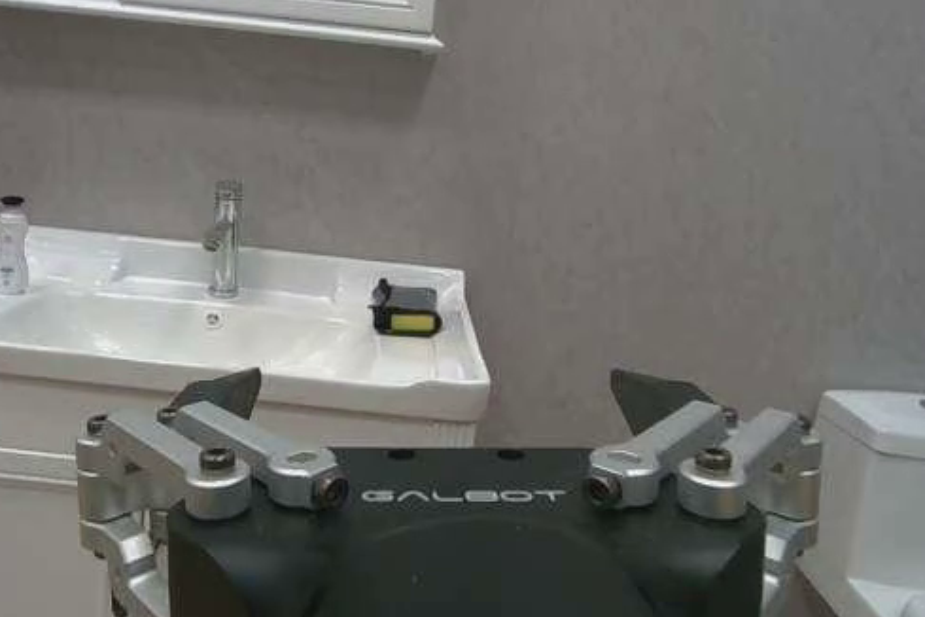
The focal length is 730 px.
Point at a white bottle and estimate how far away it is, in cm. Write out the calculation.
Pixel: (14, 222)
Endpoints: (11, 195), (11, 294)
Size in pixels = 294 − 195 = 99 px
Actual size ≈ 15.1 cm
Distance from the camera = focal length × actual size ÷ size in pixels = 730 × 15.1 ÷ 99 = 111.3 cm
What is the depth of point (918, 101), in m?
1.238
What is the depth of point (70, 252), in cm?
123.6
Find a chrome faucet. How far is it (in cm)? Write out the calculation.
Pixel: (224, 237)
Endpoints: (218, 298), (224, 180)
Size in pixels = √((224 − 218)² + (298 − 180)²) = 118 px
Actual size ≈ 19.8 cm
Distance from the camera = focal length × actual size ÷ size in pixels = 730 × 19.8 ÷ 118 = 122.5 cm
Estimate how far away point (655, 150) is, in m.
1.256
